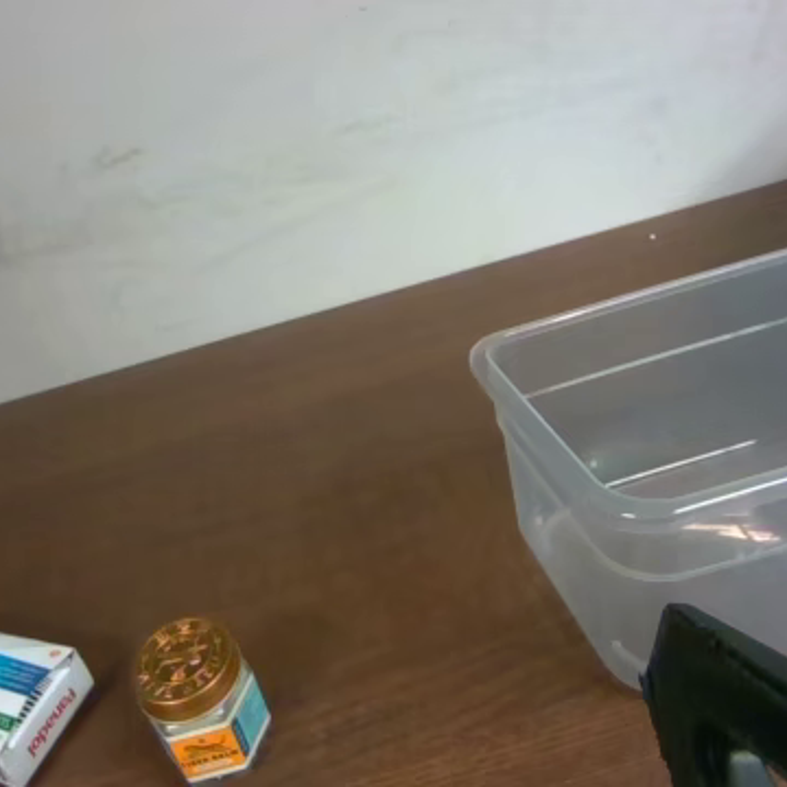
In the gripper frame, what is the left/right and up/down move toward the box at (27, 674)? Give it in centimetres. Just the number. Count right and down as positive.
[-12.2, 16.7]
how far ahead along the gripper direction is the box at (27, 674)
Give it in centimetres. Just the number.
14.7
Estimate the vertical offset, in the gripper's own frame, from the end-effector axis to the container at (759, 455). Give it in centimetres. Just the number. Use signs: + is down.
10.9
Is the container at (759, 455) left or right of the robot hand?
right
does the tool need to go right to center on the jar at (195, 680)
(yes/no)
No.
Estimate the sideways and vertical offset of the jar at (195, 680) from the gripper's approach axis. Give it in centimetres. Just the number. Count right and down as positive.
[-4.2, 13.1]
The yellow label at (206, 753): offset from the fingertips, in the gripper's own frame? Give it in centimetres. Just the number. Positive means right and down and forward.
[-3.9, 16.2, 10.6]
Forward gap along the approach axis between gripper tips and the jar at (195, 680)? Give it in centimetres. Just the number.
11.1
